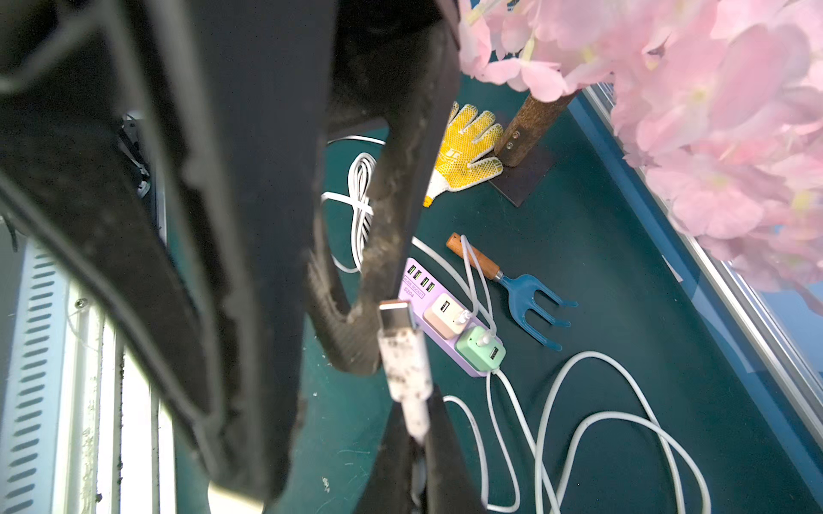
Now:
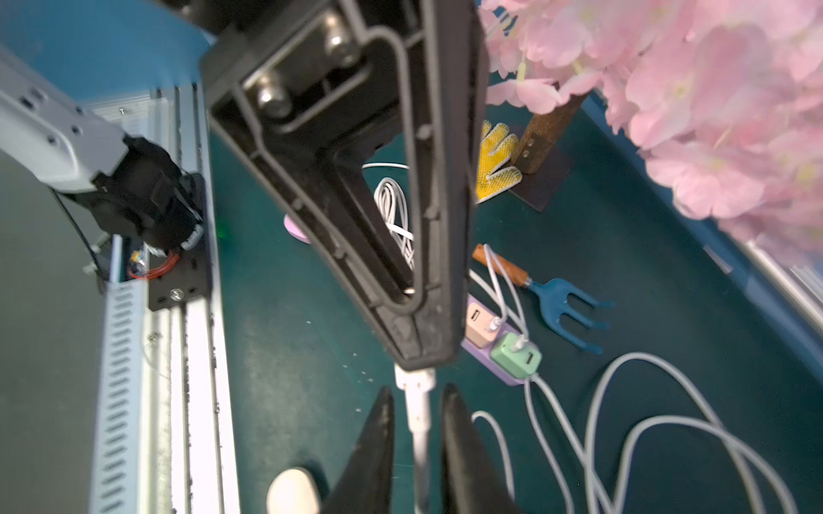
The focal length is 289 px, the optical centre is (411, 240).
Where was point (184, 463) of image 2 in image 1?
[113, 444]
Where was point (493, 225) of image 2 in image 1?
[470, 215]
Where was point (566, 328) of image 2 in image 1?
[530, 323]
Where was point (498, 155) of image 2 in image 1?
[481, 143]
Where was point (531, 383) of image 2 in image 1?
[493, 376]
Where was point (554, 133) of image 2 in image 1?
[540, 128]
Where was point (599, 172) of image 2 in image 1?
[576, 173]
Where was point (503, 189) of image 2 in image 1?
[483, 179]
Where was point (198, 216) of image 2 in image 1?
[144, 171]
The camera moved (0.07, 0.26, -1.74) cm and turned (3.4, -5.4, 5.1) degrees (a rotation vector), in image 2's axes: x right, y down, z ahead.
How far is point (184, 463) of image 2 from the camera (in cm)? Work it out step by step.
In image 1: (113, 444)
Lens distortion: small, but non-square pixels can throw off triangulation
Depth by eye ≈ 30.9 cm
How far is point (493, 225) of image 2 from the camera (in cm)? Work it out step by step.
In image 1: (470, 215)
Lens distortion: small
Corrected for the turn = (470, 215) rotated by (-3.4, 5.4, -5.1) degrees = (497, 225)
Disparity in x = 497 - 493 = 4 px, too small to triangulate
Depth by eye ≈ 47.1 cm
